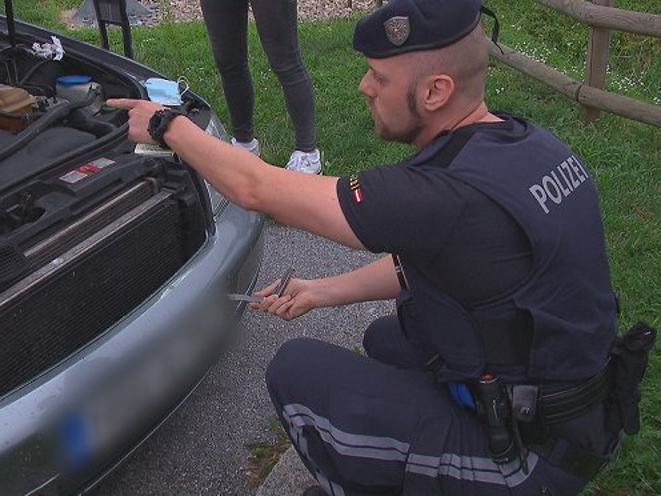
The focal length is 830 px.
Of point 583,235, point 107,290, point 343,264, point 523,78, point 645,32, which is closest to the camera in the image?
point 583,235

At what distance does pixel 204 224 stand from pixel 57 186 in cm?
47

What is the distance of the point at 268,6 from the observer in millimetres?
3622

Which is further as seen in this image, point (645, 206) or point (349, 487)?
point (645, 206)

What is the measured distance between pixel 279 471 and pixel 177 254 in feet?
2.38

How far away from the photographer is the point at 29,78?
3159 millimetres

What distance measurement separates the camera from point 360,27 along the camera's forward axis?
186 centimetres

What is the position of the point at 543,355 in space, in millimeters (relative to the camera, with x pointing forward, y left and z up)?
(1844, -465, -235)

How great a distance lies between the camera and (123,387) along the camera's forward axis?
6.79 feet

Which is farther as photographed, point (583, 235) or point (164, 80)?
point (164, 80)

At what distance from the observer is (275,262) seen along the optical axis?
3698 millimetres

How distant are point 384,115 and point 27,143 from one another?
47.7 inches

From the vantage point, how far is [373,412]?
1967 mm

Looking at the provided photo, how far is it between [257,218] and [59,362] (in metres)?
0.93

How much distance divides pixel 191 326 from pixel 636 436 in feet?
4.74

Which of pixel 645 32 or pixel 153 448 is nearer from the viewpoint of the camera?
pixel 153 448

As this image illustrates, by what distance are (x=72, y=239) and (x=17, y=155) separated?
0.44m

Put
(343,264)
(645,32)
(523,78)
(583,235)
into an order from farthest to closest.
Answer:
(523,78) → (645,32) → (343,264) → (583,235)

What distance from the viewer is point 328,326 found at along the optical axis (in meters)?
3.25

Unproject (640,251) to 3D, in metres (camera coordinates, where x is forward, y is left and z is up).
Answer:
(3.76, -1.37, -0.01)

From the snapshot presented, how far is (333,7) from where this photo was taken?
323 inches

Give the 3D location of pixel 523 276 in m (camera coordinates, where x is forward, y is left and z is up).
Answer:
(1.77, -0.40, -0.06)

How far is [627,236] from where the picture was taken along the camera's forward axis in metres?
3.83
